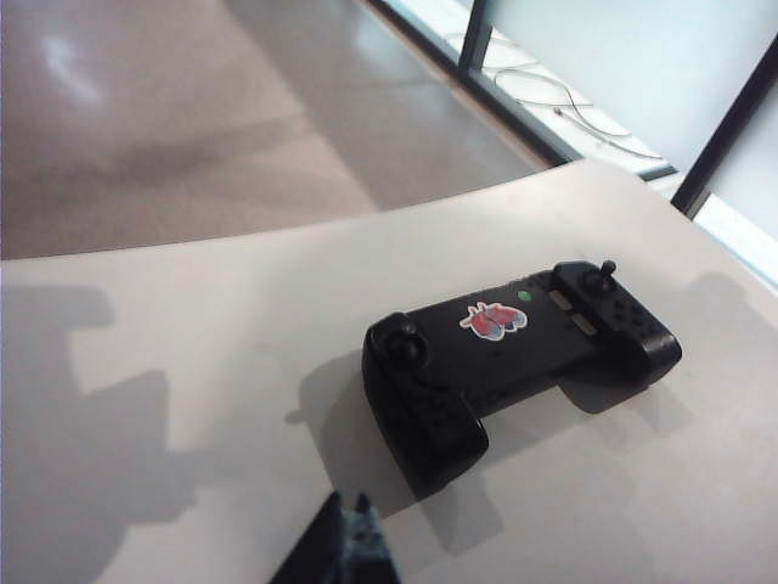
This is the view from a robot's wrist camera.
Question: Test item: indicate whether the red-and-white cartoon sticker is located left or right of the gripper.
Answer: right

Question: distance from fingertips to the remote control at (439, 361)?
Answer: 24.7 centimetres

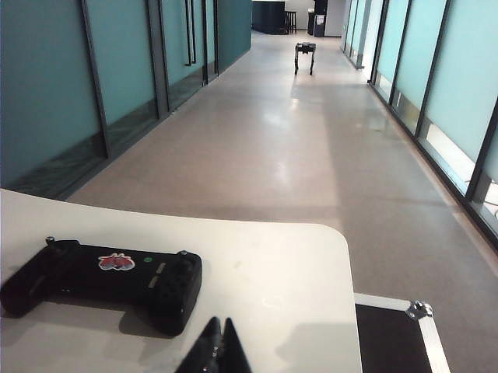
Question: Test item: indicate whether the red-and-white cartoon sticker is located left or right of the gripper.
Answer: left

